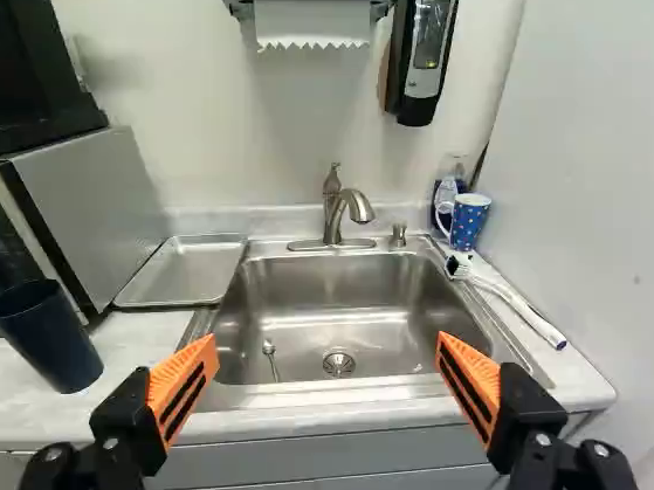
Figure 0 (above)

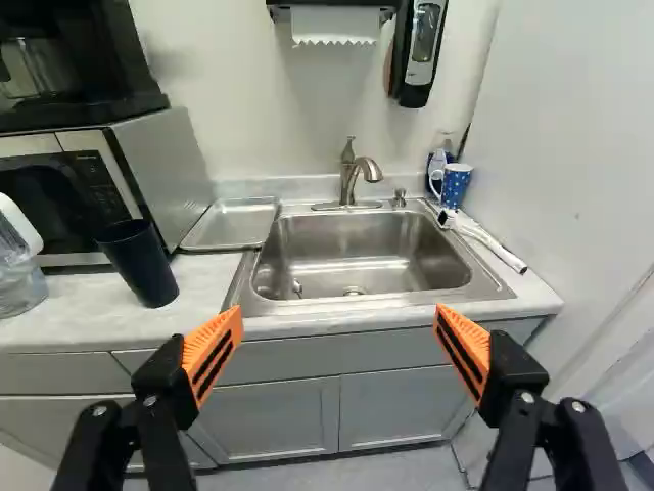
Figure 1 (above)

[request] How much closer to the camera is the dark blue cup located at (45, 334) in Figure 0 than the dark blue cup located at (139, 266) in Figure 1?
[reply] 72 millimetres
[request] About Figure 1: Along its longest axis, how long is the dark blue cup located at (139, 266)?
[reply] 184 millimetres
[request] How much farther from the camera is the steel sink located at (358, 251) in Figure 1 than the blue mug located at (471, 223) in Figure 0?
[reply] 195 millimetres
